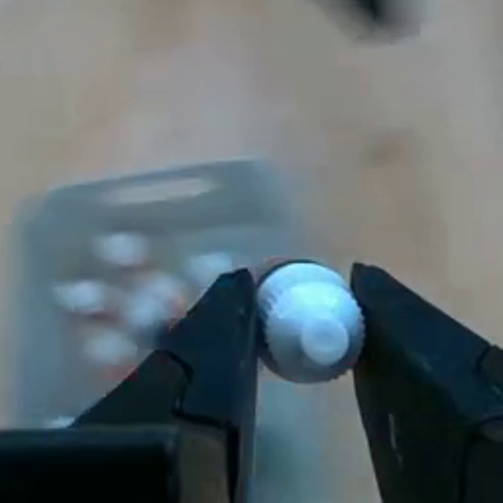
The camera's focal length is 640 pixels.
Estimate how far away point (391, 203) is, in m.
0.362
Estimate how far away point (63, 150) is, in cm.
41.7
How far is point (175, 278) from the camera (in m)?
0.367
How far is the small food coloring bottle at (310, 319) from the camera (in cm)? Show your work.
Physical size ≈ 1.8 cm
Edges: (305, 262), (317, 382)
Size in pixels = √((317 − 305)² + (382 − 262)²) = 121 px
Depth = focal length × physical size / size in pixels = 640 × 1.8 / 121 = 9.5 cm
